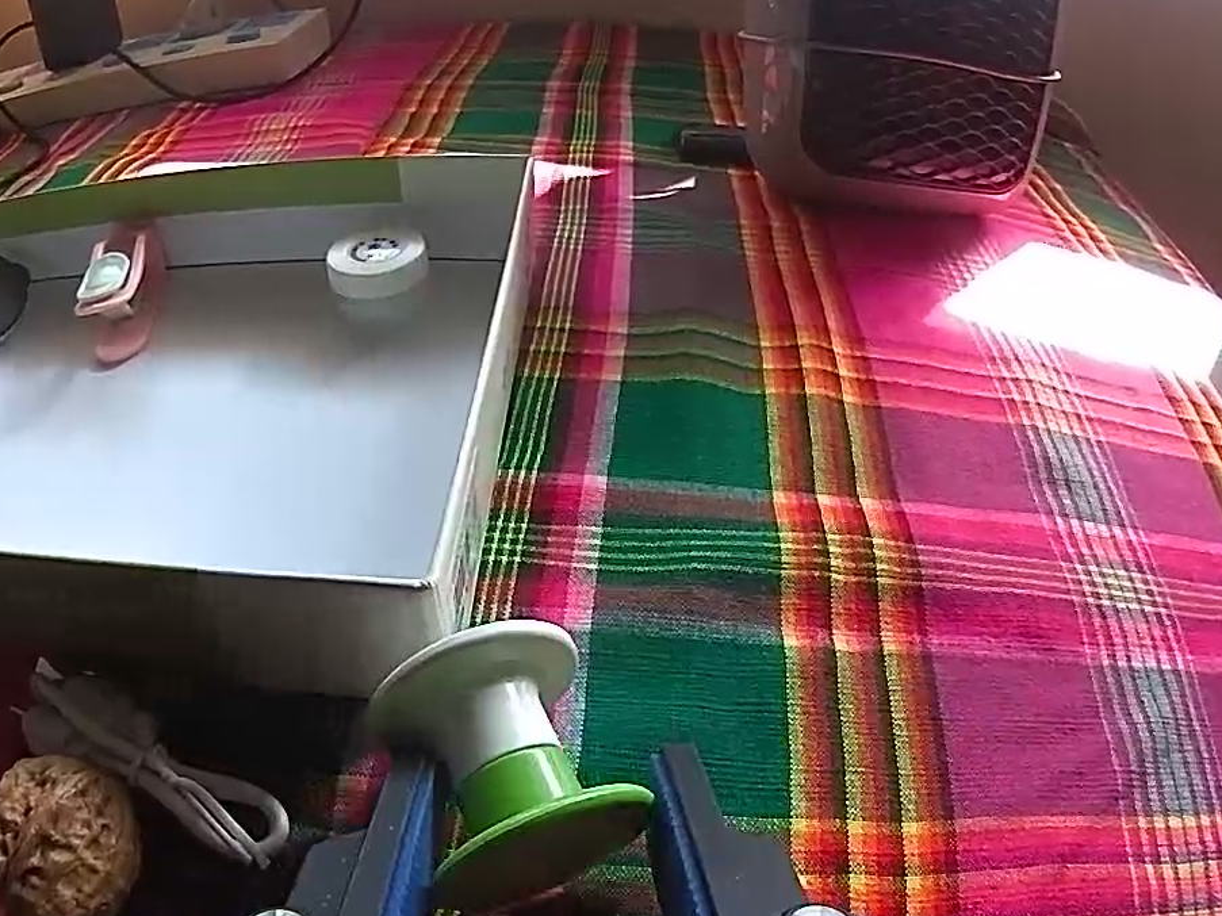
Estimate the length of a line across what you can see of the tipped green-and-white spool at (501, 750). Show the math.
Actual size ≈ 3.9 cm
Edges: (454, 634), (558, 887)
Size in pixels = √((558 − 454)² + (887 − 634)²) = 274 px
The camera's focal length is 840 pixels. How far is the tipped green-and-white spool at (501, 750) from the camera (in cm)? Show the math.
Distance = focal length × actual size / size in pixels = 840 × 3.9 / 274 = 12.0 cm
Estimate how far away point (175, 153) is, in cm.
31.7
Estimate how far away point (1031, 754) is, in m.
0.136
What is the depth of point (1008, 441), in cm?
19.1
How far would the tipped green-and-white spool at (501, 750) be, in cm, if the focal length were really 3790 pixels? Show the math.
Distance = focal length × actual size / size in pixels = 3790 × 3.9 / 274 = 53.9 cm
